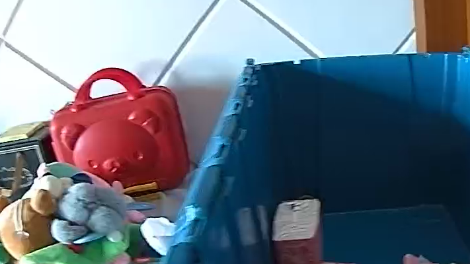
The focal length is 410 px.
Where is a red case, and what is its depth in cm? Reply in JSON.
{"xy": [128, 137], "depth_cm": 85.4}
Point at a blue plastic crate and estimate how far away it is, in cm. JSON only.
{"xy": [433, 155], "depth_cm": 68.0}
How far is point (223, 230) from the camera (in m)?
0.271
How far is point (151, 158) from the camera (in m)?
0.881
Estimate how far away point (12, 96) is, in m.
0.993
